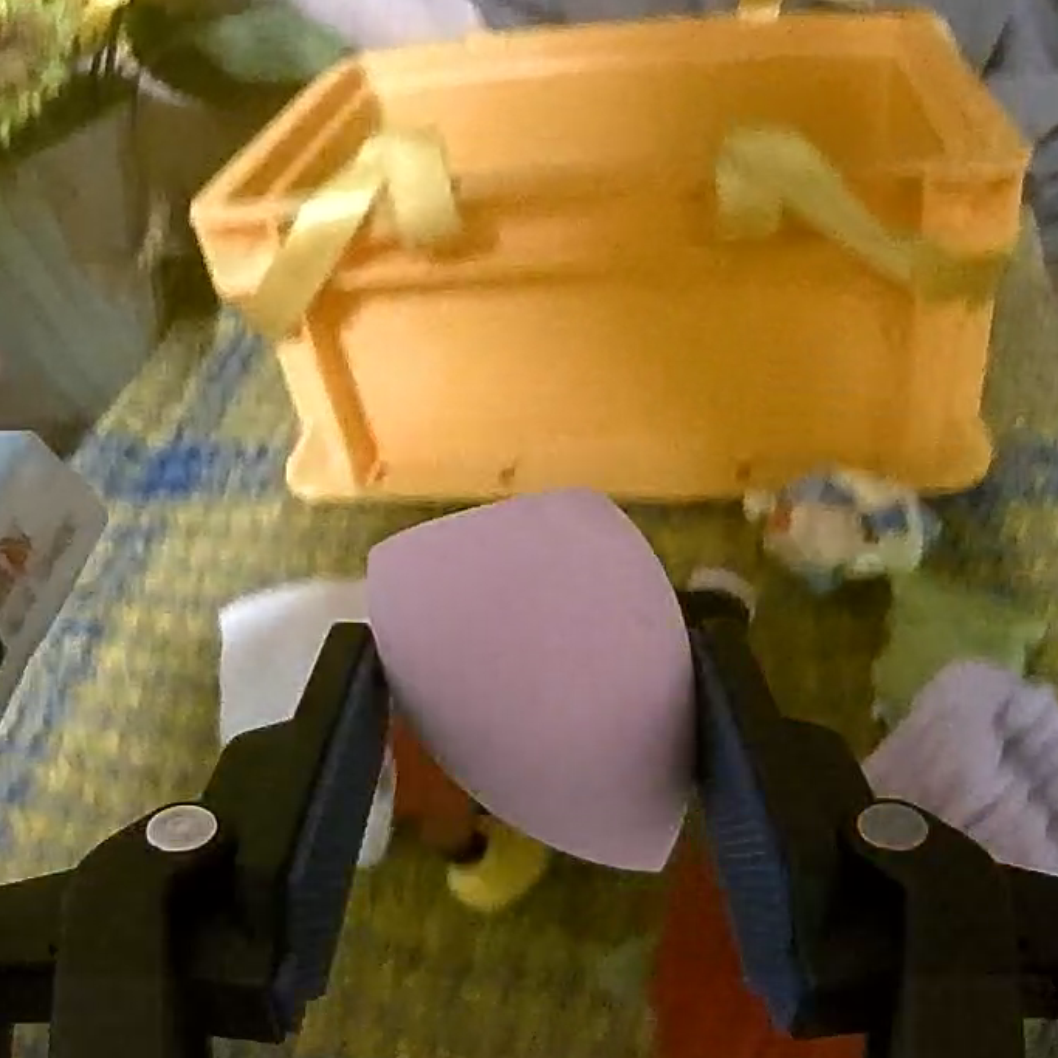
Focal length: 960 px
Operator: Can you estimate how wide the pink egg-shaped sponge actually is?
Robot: The pink egg-shaped sponge: about 1.3 inches.
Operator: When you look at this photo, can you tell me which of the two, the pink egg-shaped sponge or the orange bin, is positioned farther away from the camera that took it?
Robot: It's the orange bin.
